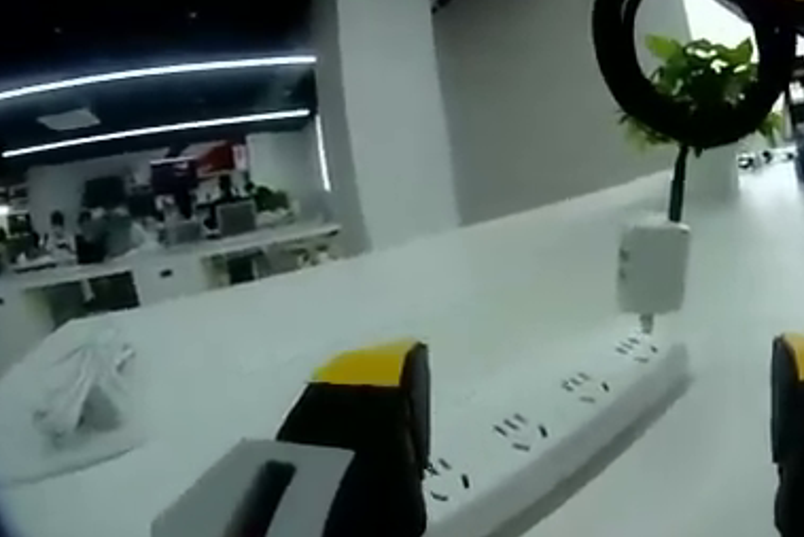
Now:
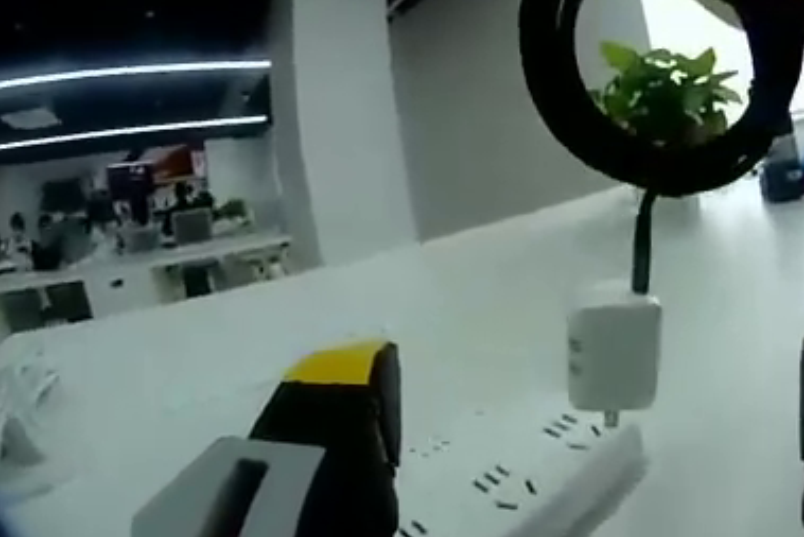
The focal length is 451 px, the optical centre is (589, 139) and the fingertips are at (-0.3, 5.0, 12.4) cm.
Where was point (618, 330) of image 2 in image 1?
[658, 246]
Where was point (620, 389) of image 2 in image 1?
[657, 294]
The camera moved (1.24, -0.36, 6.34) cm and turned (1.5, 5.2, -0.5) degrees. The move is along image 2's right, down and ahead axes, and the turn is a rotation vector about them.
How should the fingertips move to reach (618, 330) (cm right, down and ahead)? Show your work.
Same point in image 1: (658, 246)
Lens distortion: too large to triangulate
Depth by eye: about 15.7 cm
Right of the camera: about 1.1 cm
Down from the camera: about 7.1 cm
Offset = (right, down, depth) - fingertips = (1.1, 7.1, 15.7) - (-0.3, 5.0, 12.4) = (1.4, 2.1, 3.3) cm
Would closing now pinch that exact spot? no
